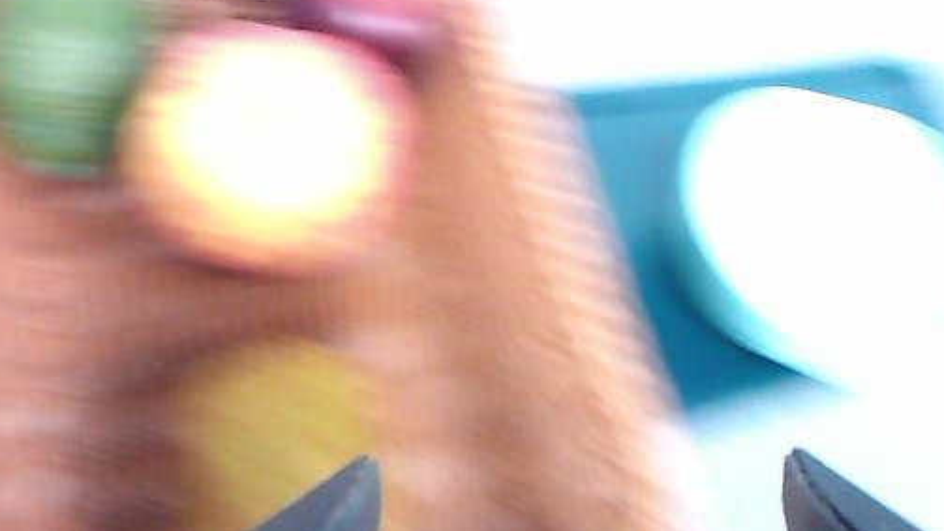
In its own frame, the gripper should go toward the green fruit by 15.5 cm left and 4.5 cm up.
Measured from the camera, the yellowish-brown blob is 22.5 cm away.
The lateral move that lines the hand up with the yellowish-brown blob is 8.3 cm left.
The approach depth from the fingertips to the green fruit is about 15.2 cm.
